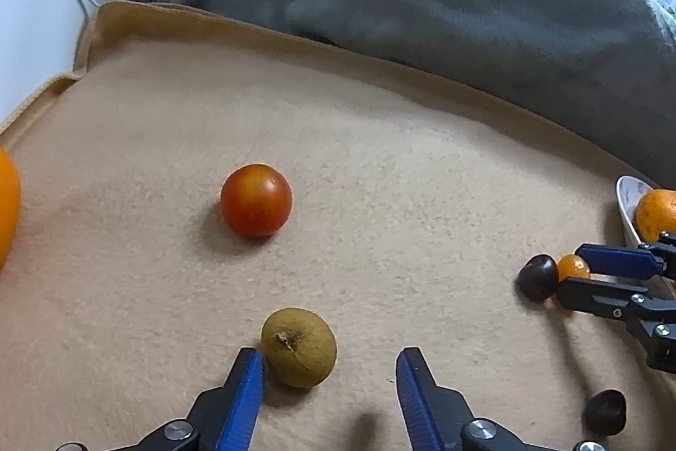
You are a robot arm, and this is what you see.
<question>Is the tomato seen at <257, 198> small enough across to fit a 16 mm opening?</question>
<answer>nope</answer>
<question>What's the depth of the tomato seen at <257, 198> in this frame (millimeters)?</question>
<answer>150</answer>
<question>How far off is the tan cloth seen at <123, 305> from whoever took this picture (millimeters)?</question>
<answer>130</answer>
